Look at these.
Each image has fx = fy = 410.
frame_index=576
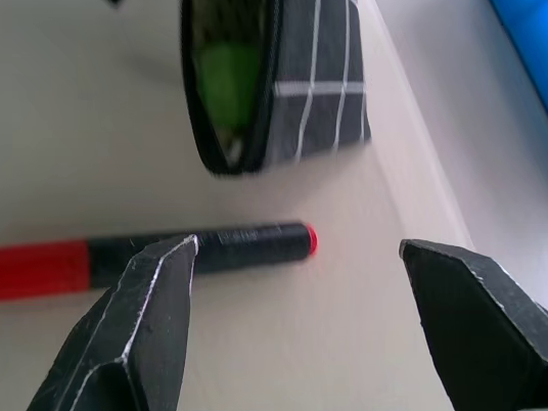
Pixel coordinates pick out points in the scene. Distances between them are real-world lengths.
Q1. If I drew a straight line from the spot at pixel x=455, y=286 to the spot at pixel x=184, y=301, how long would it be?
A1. It comes to 5.4 centimeters.

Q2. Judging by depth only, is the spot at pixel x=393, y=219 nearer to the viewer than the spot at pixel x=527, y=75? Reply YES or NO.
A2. YES.

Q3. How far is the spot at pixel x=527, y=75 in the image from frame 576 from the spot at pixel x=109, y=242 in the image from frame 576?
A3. About 41.3 centimeters, straight-line.

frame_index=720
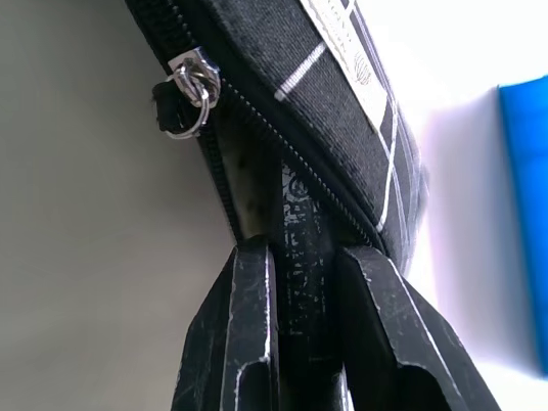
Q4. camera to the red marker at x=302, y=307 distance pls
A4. Estimated at 8.0 centimeters.

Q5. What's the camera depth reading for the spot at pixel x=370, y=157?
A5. Close to 9.7 centimeters.

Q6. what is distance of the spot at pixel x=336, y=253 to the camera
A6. Depth: 8.5 centimeters.

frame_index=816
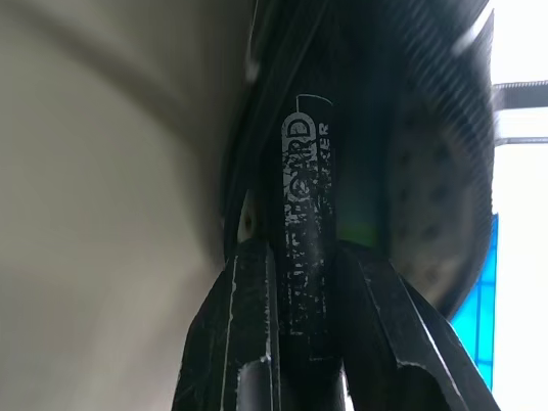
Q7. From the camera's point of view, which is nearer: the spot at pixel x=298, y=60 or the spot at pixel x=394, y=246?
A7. It looks like the spot at pixel x=298, y=60 is nearer.

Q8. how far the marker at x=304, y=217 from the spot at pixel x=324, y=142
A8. Looks like 1.8 centimeters.

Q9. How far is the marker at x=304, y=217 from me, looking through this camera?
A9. Around 9.3 centimeters.

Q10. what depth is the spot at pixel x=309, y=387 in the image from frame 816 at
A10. The spot at pixel x=309, y=387 in the image from frame 816 sits about 8.4 centimeters away.

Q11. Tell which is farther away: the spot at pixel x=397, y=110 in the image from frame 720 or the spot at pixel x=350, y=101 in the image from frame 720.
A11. The spot at pixel x=397, y=110 in the image from frame 720 is more distant.

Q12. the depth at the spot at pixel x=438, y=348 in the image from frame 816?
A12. I'd estimate 6.3 centimeters.

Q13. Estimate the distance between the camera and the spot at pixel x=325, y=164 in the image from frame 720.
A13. Somewhere near 8.4 centimeters.

